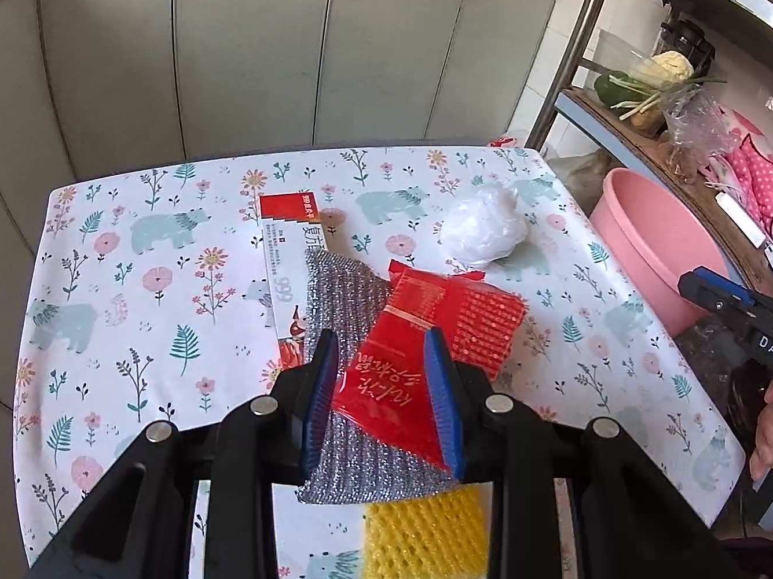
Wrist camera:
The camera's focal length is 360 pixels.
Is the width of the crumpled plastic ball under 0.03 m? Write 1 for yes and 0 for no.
0

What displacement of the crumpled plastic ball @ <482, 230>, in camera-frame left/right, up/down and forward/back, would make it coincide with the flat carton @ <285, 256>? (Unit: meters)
Left by 0.129 m; down by 0.018 m; back by 0.037 m.

